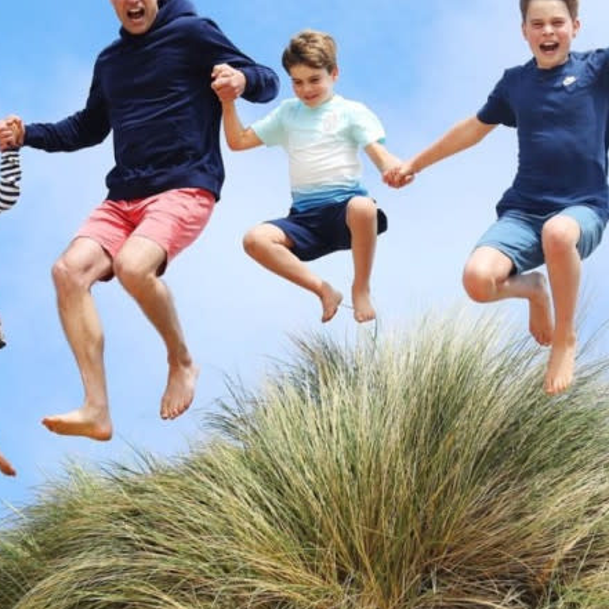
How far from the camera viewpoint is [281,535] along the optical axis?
21.0 feet

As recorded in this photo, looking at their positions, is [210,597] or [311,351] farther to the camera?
[311,351]

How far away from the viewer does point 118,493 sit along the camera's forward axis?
281 inches

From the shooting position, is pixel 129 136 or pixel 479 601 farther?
pixel 129 136

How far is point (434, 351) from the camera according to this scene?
23.3 ft

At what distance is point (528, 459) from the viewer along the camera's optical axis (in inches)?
266

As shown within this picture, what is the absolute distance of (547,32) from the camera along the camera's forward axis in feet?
22.7

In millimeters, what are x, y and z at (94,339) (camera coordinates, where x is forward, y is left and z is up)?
(7326, 1072, -176)

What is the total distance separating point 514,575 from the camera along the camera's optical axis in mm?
6467

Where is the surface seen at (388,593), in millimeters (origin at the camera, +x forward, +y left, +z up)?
(6306, -366, -1258)

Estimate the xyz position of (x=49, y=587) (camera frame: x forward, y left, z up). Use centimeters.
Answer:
(678, 121, -134)

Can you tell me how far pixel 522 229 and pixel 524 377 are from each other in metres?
0.74

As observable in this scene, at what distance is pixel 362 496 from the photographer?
21.0ft

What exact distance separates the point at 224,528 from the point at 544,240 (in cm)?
195

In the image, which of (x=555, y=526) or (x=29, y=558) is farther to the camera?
(x=29, y=558)

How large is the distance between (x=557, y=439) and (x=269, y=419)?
1367 millimetres

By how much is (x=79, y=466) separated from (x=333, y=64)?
2.64 metres

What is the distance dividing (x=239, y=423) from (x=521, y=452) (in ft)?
4.86

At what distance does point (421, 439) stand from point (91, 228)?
2129 mm

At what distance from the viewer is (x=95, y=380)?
7301 millimetres

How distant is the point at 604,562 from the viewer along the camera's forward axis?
6493mm
